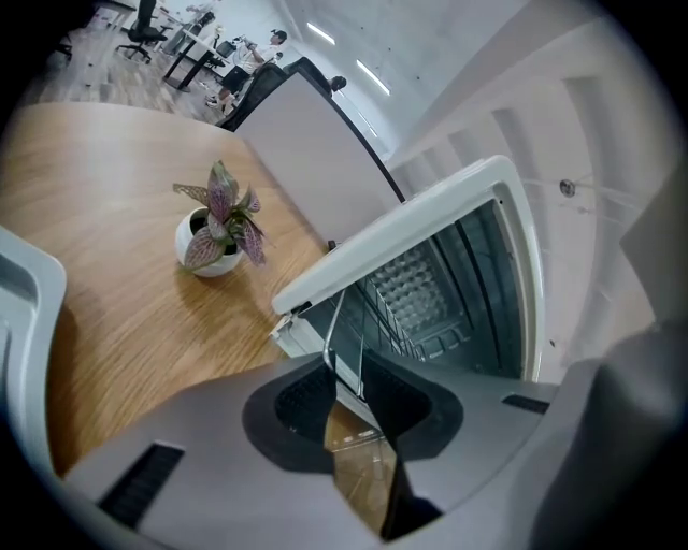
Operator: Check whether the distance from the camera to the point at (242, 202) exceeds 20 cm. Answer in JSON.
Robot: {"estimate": false}
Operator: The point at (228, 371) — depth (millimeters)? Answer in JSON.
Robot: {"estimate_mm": 101}
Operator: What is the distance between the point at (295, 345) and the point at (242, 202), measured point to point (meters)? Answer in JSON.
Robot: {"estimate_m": 0.133}
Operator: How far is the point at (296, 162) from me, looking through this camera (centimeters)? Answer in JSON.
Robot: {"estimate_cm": 35.7}
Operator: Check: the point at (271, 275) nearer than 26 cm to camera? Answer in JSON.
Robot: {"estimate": true}
